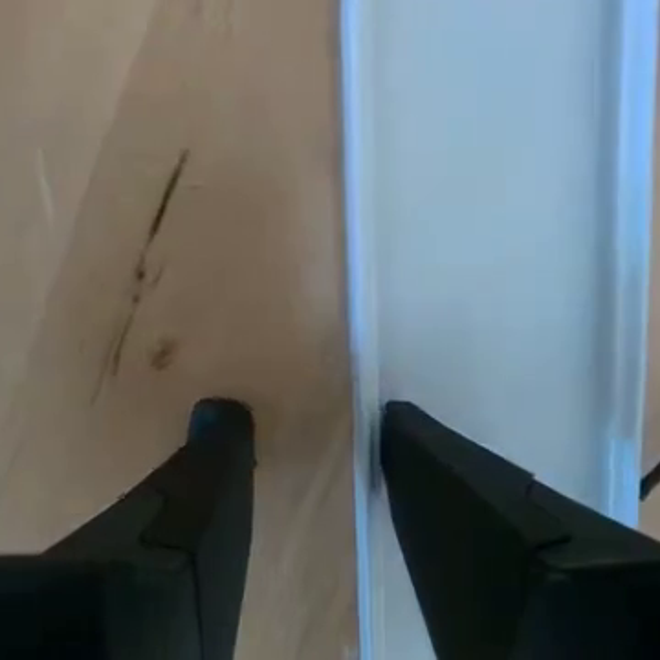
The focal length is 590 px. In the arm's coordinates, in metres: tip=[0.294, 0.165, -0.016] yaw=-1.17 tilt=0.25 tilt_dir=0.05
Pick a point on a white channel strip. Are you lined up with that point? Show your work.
White channel strip: pixel (362, 349)
Spot straight below the gripper: (323, 431)
Error right in the picture ≈ 0.004 m
Error up in the picture ≈ 0.017 m
Picture right, in the arm's axes = (cos(yaw), sin(yaw)) = (cos(-1.17), sin(-1.17)) = (0.390, -0.921)
Picture up, in the arm's axes = (-sin(yaw), cos(yaw)) = (0.921, 0.390)
Move = error right × picture right + error up × picture up = 0.004 × (0.390, -0.921) + 0.017 × (0.921, 0.390) = (0.017, 0.003) m
Target = tip + move = (0.294, 0.165) + (0.017, 0.003) = (0.311, 0.168) m
Length of the move = √(0.017² + 0.003²) = 0.017 m
Lined up (within 0.02 m)? 0.017 < 0.02, so yes
